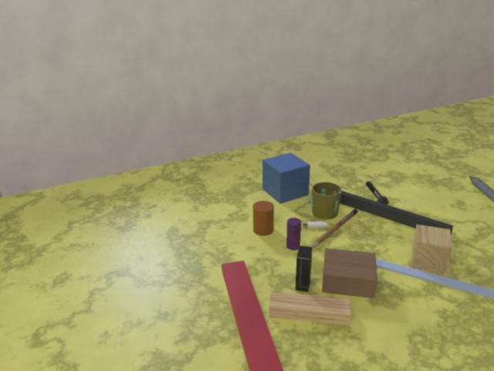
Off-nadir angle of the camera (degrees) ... 62
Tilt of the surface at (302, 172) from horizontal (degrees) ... 90
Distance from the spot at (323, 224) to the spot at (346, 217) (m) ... 0.04
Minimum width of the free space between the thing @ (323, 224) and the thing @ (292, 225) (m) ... 0.04
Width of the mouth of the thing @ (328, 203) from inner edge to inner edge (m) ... 0.04
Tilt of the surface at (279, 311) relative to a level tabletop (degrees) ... 89
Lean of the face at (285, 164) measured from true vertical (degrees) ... 90
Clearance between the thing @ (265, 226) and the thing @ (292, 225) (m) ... 0.03
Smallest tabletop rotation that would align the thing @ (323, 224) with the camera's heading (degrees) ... 89
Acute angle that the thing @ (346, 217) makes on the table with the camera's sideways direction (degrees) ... 49
